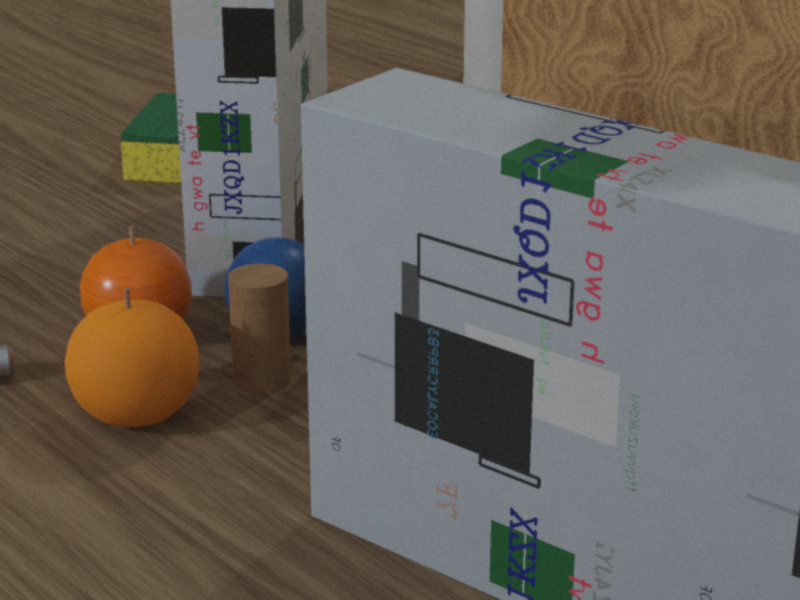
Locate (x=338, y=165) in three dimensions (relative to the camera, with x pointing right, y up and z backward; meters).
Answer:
(-0.025, 0.054, -0.669)

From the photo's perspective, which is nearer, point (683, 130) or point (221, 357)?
point (683, 130)

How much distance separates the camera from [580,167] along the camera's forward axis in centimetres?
60.4

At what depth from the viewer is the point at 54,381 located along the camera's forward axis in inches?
34.34

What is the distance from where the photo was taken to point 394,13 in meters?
1.526

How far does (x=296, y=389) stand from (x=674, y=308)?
0.317 m

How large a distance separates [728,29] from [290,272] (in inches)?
11.40

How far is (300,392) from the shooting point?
86.1 centimetres

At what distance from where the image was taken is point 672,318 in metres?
0.592

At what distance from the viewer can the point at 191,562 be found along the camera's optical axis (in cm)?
72.1

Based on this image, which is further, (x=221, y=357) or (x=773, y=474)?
(x=221, y=357)

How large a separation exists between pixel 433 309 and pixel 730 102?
6.29 inches

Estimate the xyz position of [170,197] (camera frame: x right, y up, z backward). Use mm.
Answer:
(-153, 68, -1110)

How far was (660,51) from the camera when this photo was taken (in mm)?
724

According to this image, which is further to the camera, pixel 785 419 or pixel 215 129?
pixel 215 129

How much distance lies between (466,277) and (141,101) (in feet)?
2.302

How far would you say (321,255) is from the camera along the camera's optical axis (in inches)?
27.26
